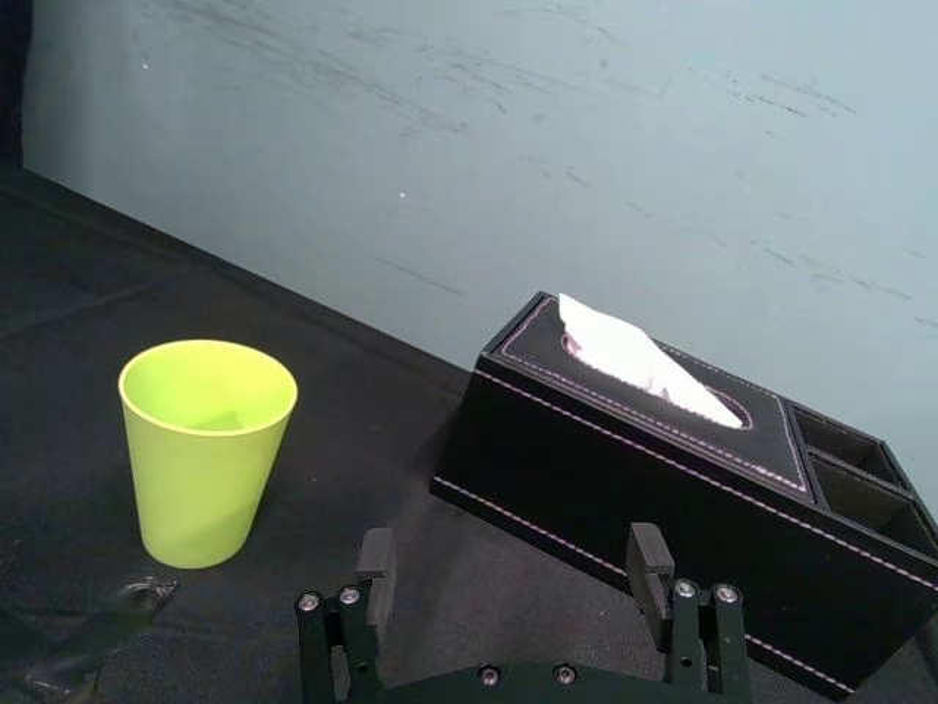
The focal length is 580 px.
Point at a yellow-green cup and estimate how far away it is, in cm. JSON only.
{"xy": [207, 448], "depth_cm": 20.4}
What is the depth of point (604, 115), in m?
0.594
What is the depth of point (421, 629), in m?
0.255
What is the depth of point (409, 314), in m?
0.756
